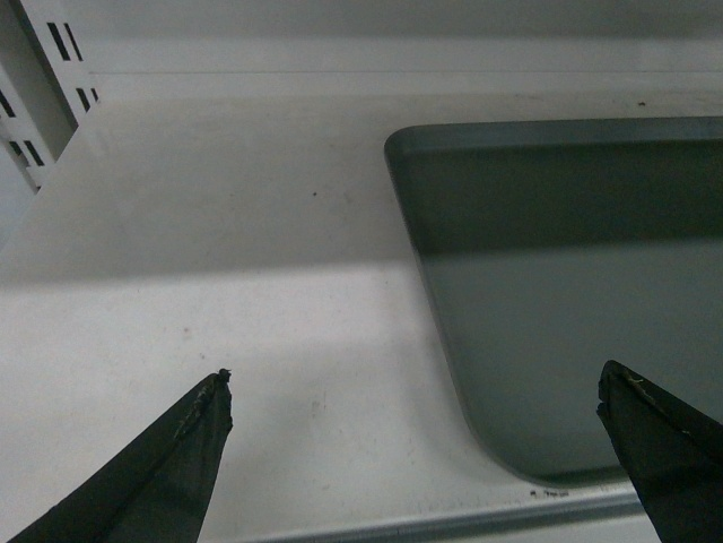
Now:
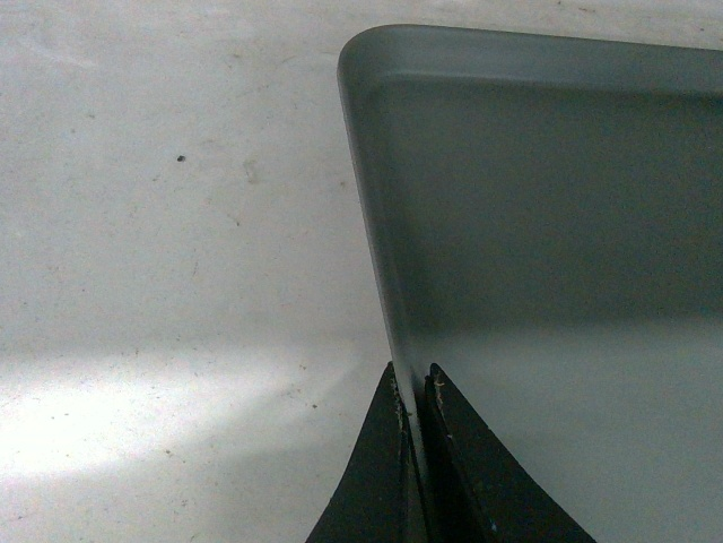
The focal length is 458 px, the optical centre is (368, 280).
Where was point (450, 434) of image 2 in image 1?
on the gripper
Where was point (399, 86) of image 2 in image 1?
[419, 153]
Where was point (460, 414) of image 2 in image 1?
on the gripper
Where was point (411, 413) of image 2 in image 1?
on the gripper
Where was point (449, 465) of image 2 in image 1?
on the gripper
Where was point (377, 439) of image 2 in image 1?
on the gripper
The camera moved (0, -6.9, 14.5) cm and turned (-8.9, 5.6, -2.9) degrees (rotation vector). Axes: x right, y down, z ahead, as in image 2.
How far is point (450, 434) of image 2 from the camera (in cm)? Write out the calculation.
Same point in image 1: it moves with the camera, so can't triangulate
Depth ≈ 7.7 cm
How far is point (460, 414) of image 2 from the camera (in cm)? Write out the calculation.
Same point in image 1: it moves with the camera, so can't triangulate
Depth ≈ 8.0 cm
